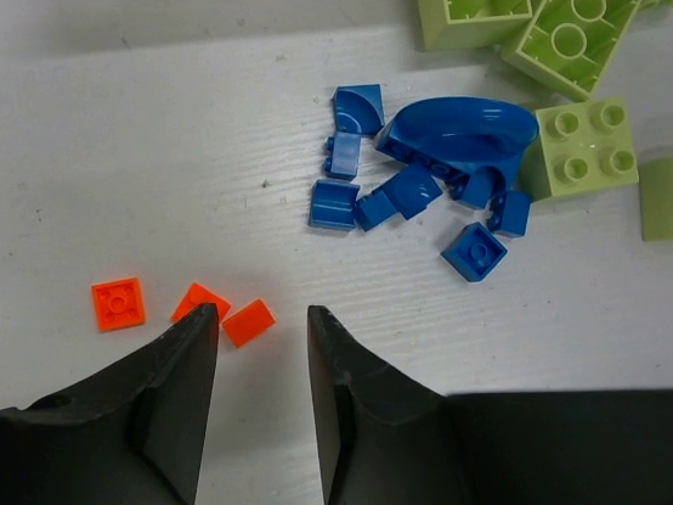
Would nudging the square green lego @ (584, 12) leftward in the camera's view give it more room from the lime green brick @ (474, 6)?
no
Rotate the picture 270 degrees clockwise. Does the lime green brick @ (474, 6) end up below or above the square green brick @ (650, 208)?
below
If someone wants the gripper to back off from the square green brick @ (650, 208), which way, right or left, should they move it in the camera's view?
left
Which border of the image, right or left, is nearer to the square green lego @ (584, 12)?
right
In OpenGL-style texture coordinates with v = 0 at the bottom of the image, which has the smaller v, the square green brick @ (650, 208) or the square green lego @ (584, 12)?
the square green brick
